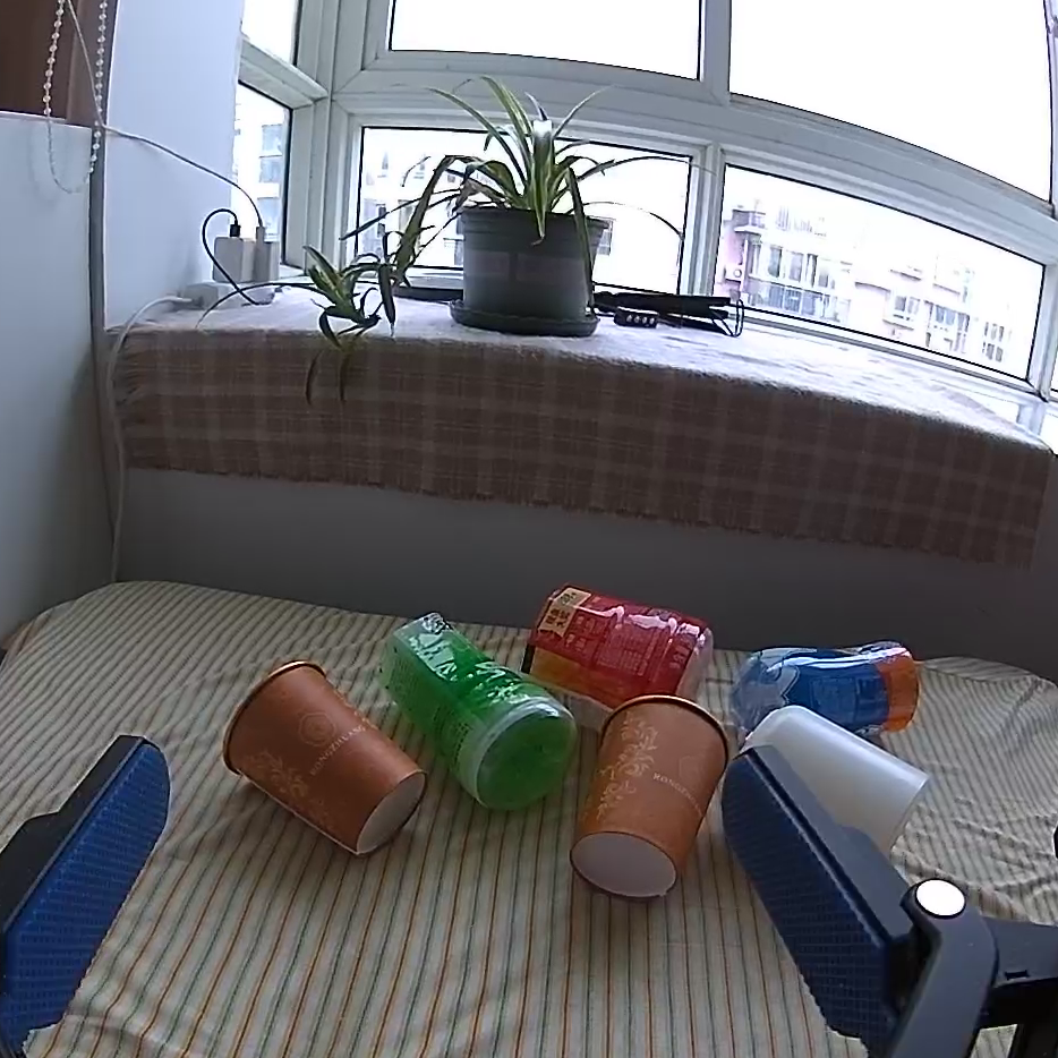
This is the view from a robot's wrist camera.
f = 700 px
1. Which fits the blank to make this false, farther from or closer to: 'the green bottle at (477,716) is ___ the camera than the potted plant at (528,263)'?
farther from
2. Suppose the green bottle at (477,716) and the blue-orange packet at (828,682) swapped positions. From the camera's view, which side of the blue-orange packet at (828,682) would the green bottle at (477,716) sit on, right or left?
right
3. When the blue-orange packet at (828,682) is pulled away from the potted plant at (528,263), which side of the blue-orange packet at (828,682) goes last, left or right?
left
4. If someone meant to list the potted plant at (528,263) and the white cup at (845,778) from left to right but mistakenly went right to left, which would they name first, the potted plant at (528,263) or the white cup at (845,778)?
the white cup
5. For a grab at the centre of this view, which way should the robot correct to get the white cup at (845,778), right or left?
right
